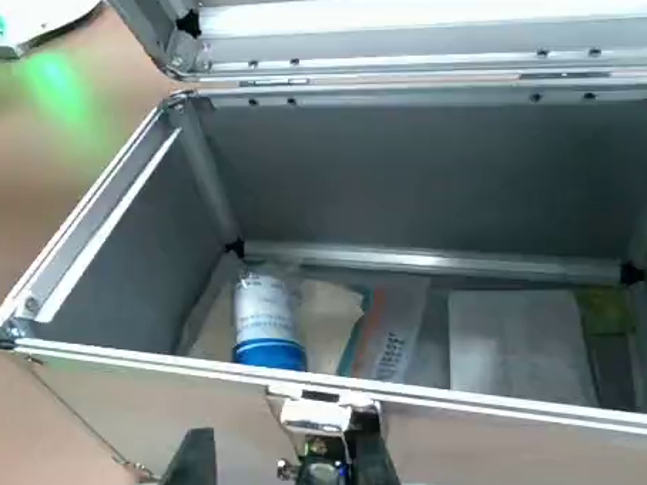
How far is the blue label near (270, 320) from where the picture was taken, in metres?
Approx. 0.264 m

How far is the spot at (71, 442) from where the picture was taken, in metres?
Approx. 0.289 m

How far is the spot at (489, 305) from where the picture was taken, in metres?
Approx. 0.296 m

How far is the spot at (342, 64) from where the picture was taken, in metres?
Approx. 0.266 m

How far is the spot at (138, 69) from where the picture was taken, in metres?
Approx. 0.594 m

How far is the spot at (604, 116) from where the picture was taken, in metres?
Approx. 0.237 m

